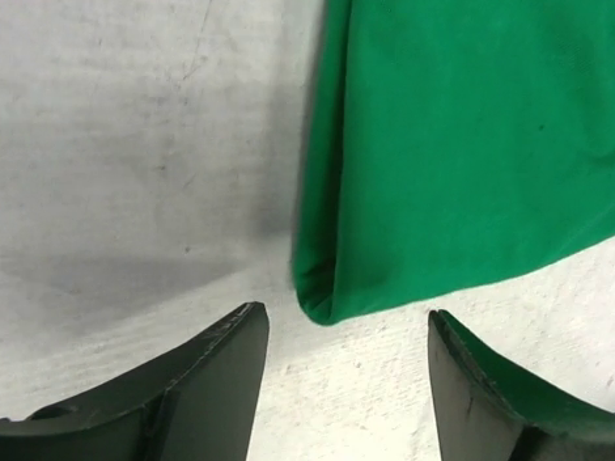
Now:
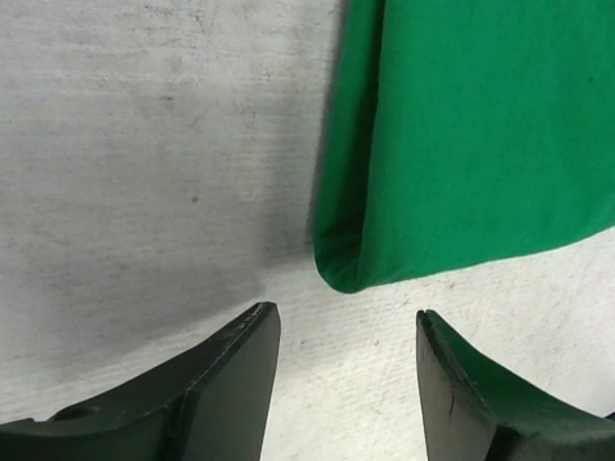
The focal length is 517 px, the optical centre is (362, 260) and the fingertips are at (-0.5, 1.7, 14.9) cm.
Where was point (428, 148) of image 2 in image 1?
[392, 198]
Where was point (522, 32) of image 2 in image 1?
[474, 92]
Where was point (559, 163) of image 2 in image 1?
[517, 200]
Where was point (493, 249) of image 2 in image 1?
[459, 281]
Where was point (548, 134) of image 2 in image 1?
[505, 176]
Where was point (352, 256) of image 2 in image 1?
[328, 292]
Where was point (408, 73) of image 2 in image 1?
[370, 137]
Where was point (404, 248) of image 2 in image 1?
[377, 283]
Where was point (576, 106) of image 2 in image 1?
[530, 151]
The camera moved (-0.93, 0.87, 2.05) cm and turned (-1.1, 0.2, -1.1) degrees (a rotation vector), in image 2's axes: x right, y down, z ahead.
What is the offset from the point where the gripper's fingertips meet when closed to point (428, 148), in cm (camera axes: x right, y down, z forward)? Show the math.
Match in image 1: (392, 198)
Lens distortion: small
Without the rotation = (392, 198) rotated by (1.1, -0.2, 1.1) degrees = (392, 188)
Shift in y = 188 - 148 = 40 px
Pixels from centre = 188 - 260 = -72 px
Depth = (focal length * move down - pixels from centre * move ahead) / shift = (517 * 0.87 - (-72) * 2.05) / 40 = (449.79 - (-147.6)) / 40 = 597.39 / 40 = 14.9 cm
Right of the camera = (x - centre x) * depth / focal length = (428 - 362) * 14.9 / 517 = 1.9 cm
Down from the camera = (y - centre y) * depth / focal length = (148 - 260) * 14.9 / 517 = -3.2 cm
From the fingertips = (right, down, depth) - fingertips = (1.9, -3.2, 14.9) - (-0.5, 1.7, 14.9) = (2.4, -4.9, 0.0) cm
If I closed now, would that point be between the fingertips? no
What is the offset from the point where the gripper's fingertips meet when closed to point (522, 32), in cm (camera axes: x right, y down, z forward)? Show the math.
Match in image 1: (474, 92)
Lens distortion: small
Without the rotation = (474, 92) rotated by (1.1, -0.2, 1.1) degrees = (476, 83)
Shift in y = 83 - 32 = 51 px
Pixels from centre = 83 - 260 = -177 px
Depth = (focal length * move down - pixels from centre * move ahead) / shift = (517 * 0.87 - (-177) * 2.05) / 51 = (449.79 - (-362.85)) / 51 = 812.64 / 51 = 15.9 cm
Right of the camera = (x - centre x) * depth / focal length = (522 - 362) * 15.9 / 517 = 4.9 cm
Down from the camera = (y - centre y) * depth / focal length = (32 - 260) * 15.9 / 517 = -7.0 cm
From the fingertips = (right, down, depth) - fingertips = (4.9, -7.0, 15.9) - (-0.5, 1.7, 14.9) = (5.4, -8.7, 1.0) cm
If I closed now, would that point be between the fingertips? no
